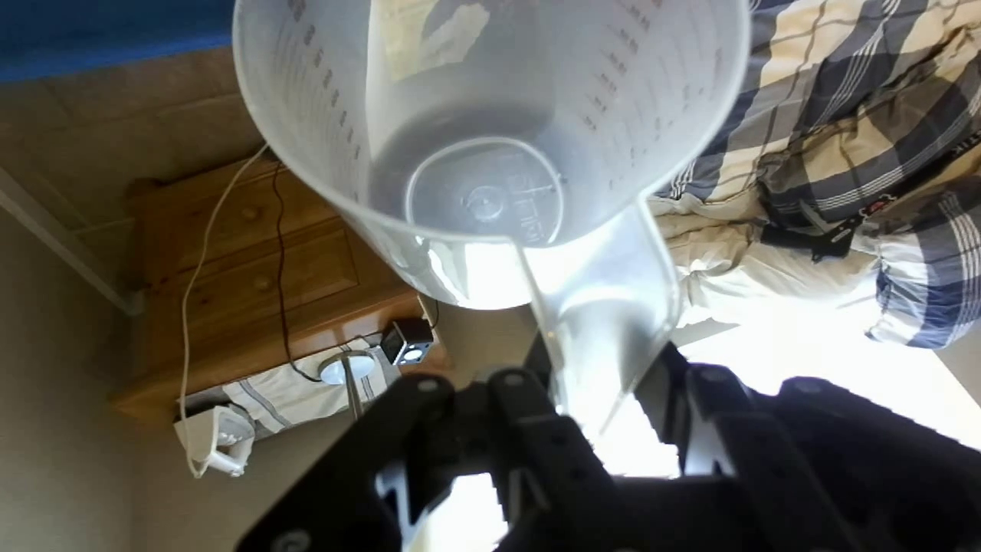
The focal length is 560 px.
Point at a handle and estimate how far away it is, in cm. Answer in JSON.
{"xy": [601, 277], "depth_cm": 14.7}
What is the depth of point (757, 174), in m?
1.28
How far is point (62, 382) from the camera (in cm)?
140.7
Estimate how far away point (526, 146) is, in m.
0.25
